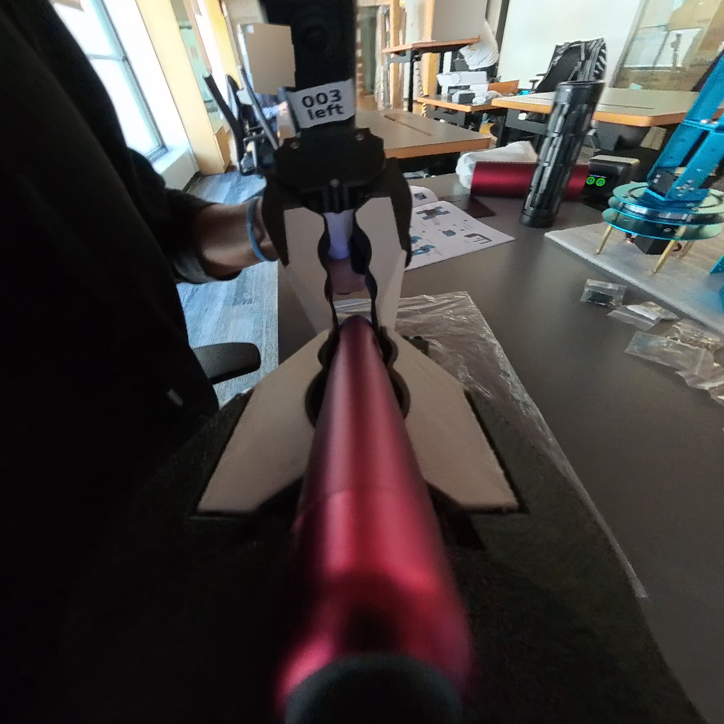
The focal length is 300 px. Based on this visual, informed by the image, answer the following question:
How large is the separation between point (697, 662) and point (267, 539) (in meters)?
0.23

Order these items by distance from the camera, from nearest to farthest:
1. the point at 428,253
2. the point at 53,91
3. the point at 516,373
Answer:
1. the point at 53,91
2. the point at 516,373
3. the point at 428,253

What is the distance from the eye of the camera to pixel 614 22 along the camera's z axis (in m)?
3.63

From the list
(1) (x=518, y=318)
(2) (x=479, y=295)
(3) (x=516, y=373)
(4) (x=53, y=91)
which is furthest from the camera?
(2) (x=479, y=295)

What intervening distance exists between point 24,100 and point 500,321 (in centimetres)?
39.5

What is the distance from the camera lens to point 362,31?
14.992ft

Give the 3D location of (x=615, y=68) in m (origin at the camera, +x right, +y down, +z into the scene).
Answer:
(3.144, -3.640, 3.771)

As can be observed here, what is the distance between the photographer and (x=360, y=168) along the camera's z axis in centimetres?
19.4

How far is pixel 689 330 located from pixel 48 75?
21.82 inches

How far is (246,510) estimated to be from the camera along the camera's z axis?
63 mm

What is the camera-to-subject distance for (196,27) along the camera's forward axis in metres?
3.75

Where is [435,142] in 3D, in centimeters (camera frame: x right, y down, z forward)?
(25.9, -77.6, 107.5)

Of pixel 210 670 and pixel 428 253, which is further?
pixel 428 253

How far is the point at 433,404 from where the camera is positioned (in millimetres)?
90

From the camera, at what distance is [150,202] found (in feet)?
0.95

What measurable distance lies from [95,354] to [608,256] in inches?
22.68

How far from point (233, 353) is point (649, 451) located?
519mm

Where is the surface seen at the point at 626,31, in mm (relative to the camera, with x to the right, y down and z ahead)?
(3096, -3869, 3556)

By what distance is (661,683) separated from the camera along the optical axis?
4.2 cm

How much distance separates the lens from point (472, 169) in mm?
646

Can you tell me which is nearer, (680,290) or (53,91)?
(53,91)

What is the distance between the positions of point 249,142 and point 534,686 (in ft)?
10.18

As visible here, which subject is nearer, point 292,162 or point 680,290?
point 292,162
